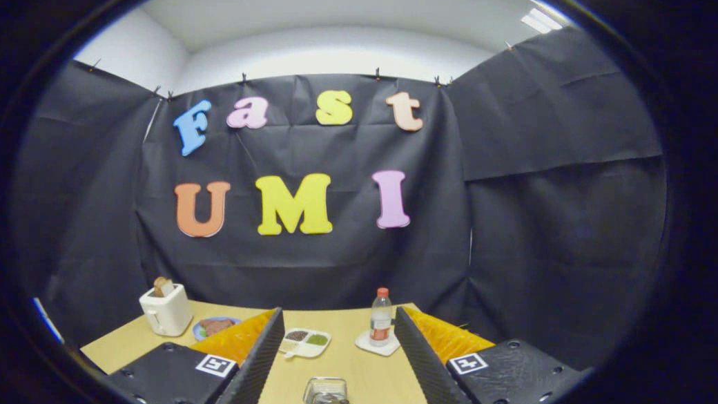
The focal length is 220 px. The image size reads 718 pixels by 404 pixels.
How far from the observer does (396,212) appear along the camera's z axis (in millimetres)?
1078

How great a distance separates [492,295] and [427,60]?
187.6cm

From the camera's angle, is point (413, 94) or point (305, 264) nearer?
point (305, 264)

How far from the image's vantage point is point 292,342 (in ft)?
1.728

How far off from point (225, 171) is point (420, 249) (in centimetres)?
108.7

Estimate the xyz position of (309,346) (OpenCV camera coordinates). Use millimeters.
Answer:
(-140, 489, 514)

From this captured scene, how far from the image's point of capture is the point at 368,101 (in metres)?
1.187

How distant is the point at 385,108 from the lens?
1.189 m

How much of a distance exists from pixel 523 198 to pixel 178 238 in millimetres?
1646

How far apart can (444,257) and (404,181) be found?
19.08 inches

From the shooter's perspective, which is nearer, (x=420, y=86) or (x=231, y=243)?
(x=231, y=243)

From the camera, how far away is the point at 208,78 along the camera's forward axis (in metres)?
1.066

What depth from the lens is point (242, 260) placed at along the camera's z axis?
920 mm

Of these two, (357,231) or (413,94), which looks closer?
(357,231)

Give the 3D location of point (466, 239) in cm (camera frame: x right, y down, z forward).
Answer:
(56.5, 21.4, 105.5)

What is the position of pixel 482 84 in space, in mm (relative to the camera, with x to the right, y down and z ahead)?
(701, -765, 927)

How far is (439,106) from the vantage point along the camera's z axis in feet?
3.955

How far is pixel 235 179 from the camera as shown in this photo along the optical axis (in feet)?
3.212

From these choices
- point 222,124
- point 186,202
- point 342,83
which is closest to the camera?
point 186,202

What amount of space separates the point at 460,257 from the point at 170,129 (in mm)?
1868

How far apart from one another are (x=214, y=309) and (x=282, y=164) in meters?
0.849

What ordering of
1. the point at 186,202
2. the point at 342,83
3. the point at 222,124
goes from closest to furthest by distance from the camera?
the point at 186,202 < the point at 222,124 < the point at 342,83

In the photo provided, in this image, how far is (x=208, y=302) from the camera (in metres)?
0.824
